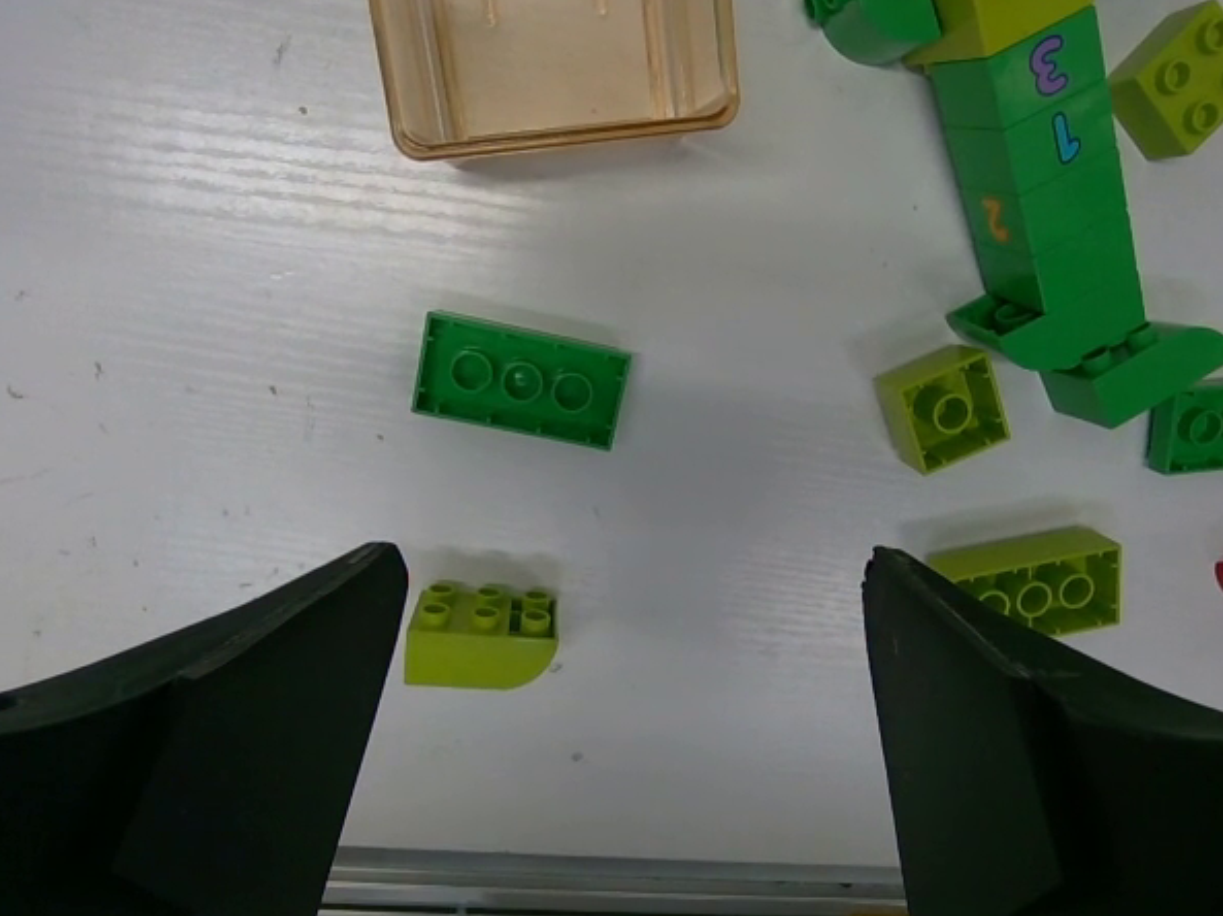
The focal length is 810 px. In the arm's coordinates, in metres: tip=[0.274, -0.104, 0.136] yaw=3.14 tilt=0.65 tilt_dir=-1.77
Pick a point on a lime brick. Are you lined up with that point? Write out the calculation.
Lime brick: pixel (481, 632)
Going straight down, the gripper lands at: (579, 441)
Offset right in the picture: about -0.033 m
Offset up in the picture: about -0.058 m
Picture right, in the arm's axes = (cos(yaw), sin(yaw)) = (cos(3.14), sin(3.14)) = (-1.000, 0.002)
Picture up, in the arm's axes = (-sin(yaw), cos(yaw)) = (-0.002, -1.000)
Move = offset right * picture right + offset up * picture up = -0.033 * (-1.000, 0.002) + (-0.058) * (-0.002, -1.000) = (0.033, 0.058) m
Target = tip + move = (0.274, -0.104) + (0.033, 0.058) = (0.307, -0.046) m
Distance to move = sqrt(0.033^2 + 0.058^2) = 0.067 m
Lined up (within 0.02 m)? 0.067 >= 0.02, so no
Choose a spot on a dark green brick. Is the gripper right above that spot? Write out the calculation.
Dark green brick: pixel (518, 380)
Going straight down, the gripper lands at: (579, 441)
Offset right in the picture: about -0.019 m
Offset up in the picture: about 0.019 m
Picture right, in the arm's axes = (cos(yaw), sin(yaw)) = (cos(3.14), sin(3.14)) = (-1.000, 0.002)
Picture up, in the arm's axes = (-sin(yaw), cos(yaw)) = (-0.002, -1.000)
Move = offset right * picture right + offset up * picture up = -0.019 * (-1.000, 0.002) + 0.019 * (-0.002, -1.000) = (0.019, -0.019) m
Target = tip + move = (0.274, -0.104) + (0.019, -0.019) = (0.293, -0.123) m
Distance to move = sqrt(0.019^2 + (-0.019)^2) = 0.027 m
Lined up (within 0.02 m)? 0.027 >= 0.02, so no
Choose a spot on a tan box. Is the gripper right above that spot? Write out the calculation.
Tan box: pixel (555, 116)
Going straight down, the gripper lands at: (579, 441)
Offset right in the picture: about -0.005 m
Offset up in the picture: about 0.098 m
Picture right, in the arm's axes = (cos(yaw), sin(yaw)) = (cos(3.14), sin(3.14)) = (-1.000, 0.002)
Picture up, in the arm's axes = (-sin(yaw), cos(yaw)) = (-0.002, -1.000)
Move = offset right * picture right + offset up * picture up = -0.005 * (-1.000, 0.002) + 0.098 * (-0.002, -1.000) = (0.005, -0.098) m
Target = tip + move = (0.274, -0.104) + (0.005, -0.098) = (0.279, -0.202) m
Distance to move = sqrt(0.005^2 + (-0.098)^2) = 0.098 m
Lined up (within 0.02 m)? 0.098 >= 0.02, so no
